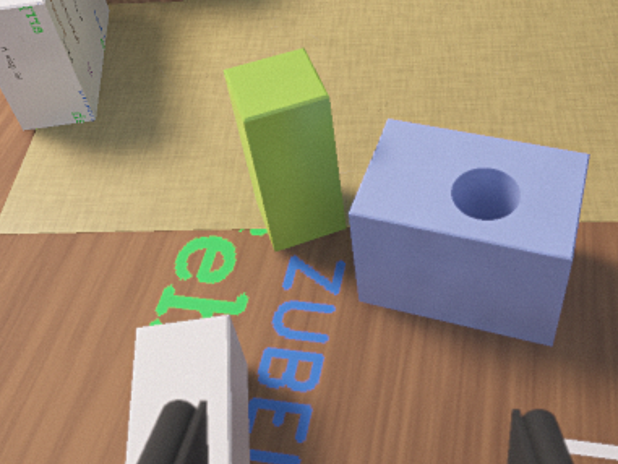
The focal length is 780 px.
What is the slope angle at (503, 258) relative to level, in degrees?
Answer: 90°
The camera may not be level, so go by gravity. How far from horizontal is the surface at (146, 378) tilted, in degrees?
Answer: 0°
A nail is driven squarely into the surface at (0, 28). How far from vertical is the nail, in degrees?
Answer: 90°
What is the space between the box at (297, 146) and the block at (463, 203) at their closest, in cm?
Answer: 1.3cm
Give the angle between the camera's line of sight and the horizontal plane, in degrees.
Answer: 52°
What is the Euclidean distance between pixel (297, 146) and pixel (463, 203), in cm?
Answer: 5.3cm
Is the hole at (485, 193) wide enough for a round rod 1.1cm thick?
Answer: Yes
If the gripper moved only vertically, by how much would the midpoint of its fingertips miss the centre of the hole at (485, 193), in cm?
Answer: 9.7cm
